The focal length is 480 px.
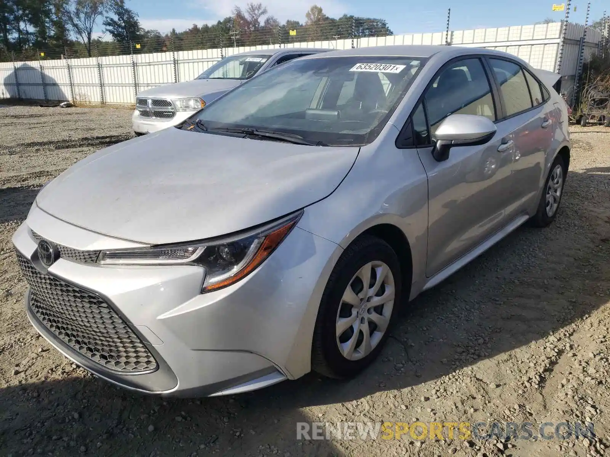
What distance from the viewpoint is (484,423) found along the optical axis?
2264 millimetres

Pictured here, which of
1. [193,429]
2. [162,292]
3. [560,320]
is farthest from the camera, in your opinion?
[560,320]

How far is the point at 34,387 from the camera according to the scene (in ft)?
8.18

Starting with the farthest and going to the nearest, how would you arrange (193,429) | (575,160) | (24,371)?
1. (575,160)
2. (24,371)
3. (193,429)

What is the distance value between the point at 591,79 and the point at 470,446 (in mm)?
13221

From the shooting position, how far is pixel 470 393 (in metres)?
2.46

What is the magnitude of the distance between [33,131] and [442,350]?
1330 centimetres

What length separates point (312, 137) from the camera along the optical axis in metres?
2.70

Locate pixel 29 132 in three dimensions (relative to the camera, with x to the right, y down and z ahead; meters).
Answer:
(-7.27, -2.53, 12.73)

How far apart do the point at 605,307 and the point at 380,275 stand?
189 cm

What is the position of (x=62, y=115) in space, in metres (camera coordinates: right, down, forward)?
(-9.14, -4.26, 18.17)

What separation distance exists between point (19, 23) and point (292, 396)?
58.8 meters

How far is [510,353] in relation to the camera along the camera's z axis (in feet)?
9.18

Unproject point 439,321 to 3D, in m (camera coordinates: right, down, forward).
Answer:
(0.88, 0.60, 3.14)

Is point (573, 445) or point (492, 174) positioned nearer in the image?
point (573, 445)

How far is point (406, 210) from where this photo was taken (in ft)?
8.40

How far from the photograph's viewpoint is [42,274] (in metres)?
2.14

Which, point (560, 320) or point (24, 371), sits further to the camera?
point (560, 320)

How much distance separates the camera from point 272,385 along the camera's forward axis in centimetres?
229

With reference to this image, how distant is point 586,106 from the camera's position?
11.7 m

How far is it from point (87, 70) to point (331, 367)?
25369mm

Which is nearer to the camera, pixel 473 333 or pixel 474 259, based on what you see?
pixel 473 333

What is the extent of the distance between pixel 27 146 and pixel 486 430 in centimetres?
1062
